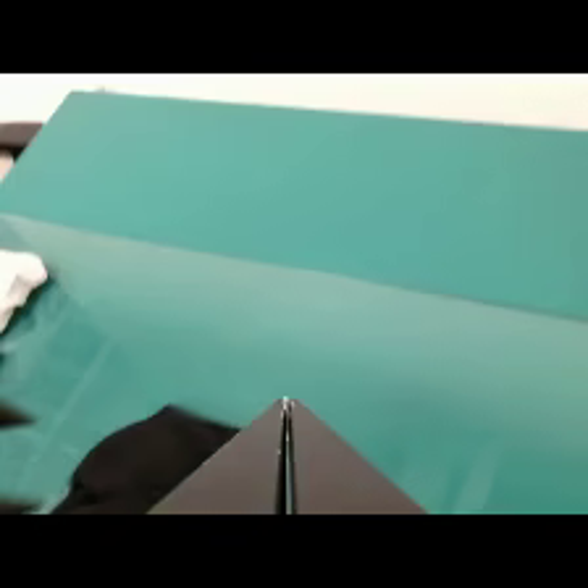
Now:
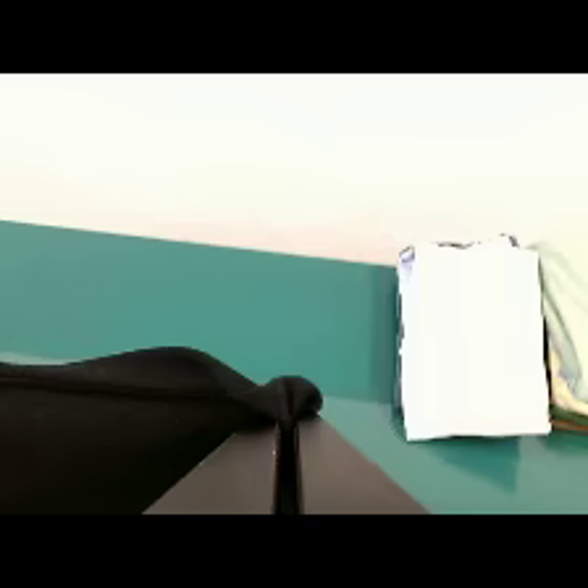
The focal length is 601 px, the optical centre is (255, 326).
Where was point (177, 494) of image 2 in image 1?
on the gripper
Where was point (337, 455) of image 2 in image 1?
on the gripper
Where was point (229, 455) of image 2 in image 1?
on the gripper
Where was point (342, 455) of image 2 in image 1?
on the gripper
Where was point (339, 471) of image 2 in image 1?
on the gripper
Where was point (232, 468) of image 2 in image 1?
on the gripper
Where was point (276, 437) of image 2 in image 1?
on the gripper
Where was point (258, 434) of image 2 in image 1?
on the gripper
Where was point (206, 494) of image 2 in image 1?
on the gripper
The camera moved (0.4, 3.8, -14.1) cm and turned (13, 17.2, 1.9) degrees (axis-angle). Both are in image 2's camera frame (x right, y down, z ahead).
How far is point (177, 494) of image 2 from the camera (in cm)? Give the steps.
Match in image 1: it moves with the camera, so can't triangulate
Depth by eye ≈ 11.0 cm
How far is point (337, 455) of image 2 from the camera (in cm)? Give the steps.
Match in image 1: it moves with the camera, so can't triangulate
Depth by eye ≈ 13.1 cm
